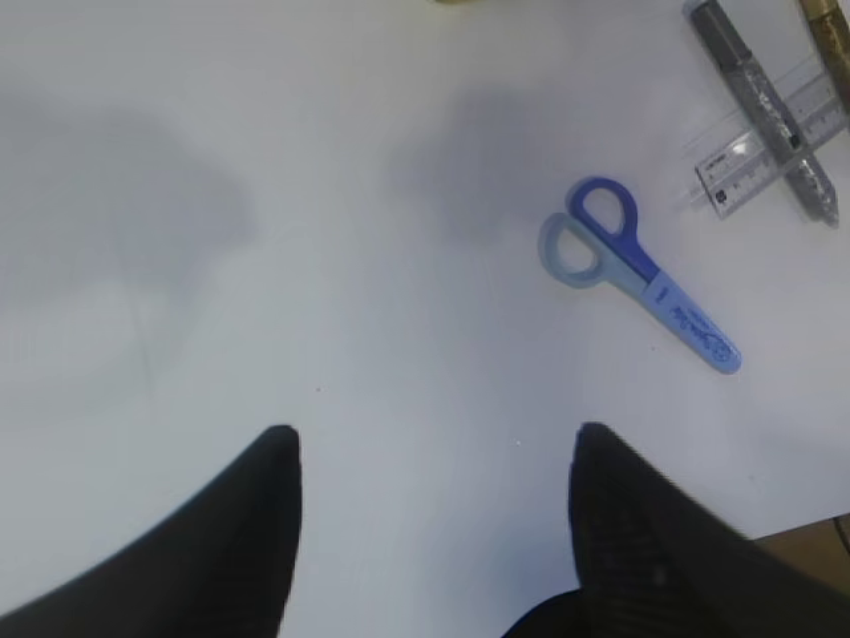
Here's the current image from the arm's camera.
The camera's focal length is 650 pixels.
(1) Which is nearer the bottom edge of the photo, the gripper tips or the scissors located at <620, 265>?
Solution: the gripper tips
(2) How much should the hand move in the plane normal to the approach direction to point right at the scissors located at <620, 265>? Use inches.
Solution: right: 3.4; down: 0.8
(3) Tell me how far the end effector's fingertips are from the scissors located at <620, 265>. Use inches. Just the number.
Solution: 8.0
